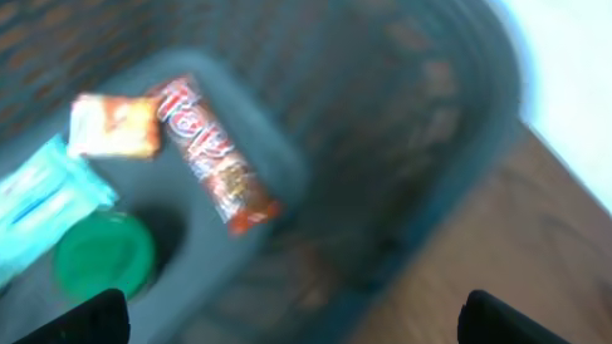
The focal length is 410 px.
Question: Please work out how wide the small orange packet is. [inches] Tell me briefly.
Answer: The small orange packet is roughly 3.1in across.

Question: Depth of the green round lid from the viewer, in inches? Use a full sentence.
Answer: Measured from the camera, the green round lid is 11.5in away.

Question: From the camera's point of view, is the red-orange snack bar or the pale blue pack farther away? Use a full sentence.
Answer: Between the pale blue pack and the red-orange snack bar, the object deeper in the scene is the red-orange snack bar.

